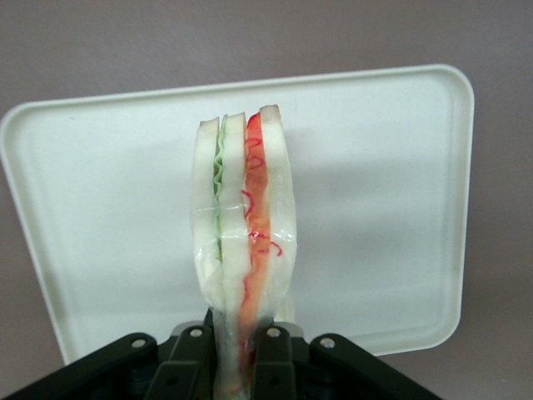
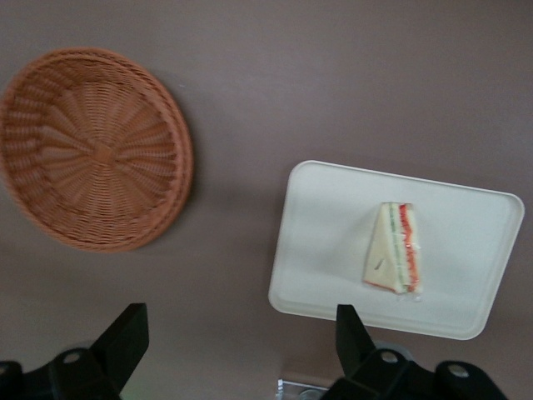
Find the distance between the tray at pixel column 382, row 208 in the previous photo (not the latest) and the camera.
11.5 inches
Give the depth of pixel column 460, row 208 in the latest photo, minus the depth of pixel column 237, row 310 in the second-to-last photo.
15.5 inches
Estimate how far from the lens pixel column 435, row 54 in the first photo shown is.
10.4 inches
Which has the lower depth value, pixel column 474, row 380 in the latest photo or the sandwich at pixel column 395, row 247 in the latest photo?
pixel column 474, row 380 in the latest photo
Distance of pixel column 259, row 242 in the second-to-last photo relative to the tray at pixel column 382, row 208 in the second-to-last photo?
7.6 inches
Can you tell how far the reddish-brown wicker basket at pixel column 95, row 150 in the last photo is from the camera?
19.8 inches
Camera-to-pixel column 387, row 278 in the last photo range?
18.6 inches
